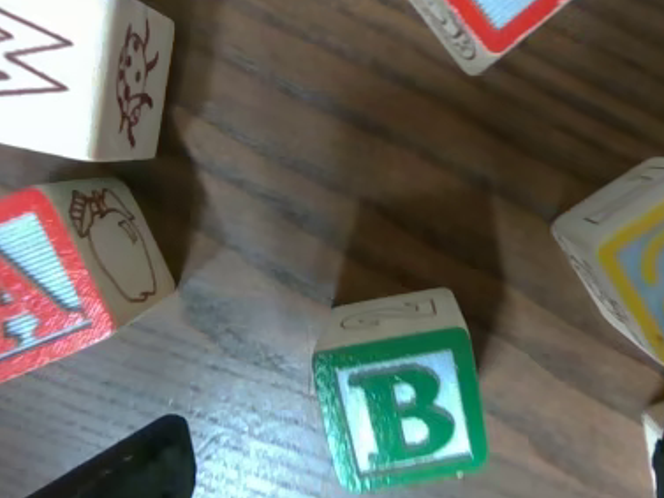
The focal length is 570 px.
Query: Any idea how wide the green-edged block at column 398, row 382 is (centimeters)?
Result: Roughly 2.9 centimeters
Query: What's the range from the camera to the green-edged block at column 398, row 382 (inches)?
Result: Roughly 4.2 inches
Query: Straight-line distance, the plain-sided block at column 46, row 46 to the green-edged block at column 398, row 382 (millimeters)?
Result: Roughly 83 millimeters
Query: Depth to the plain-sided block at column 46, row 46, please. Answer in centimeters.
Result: Roughly 9.3 centimeters
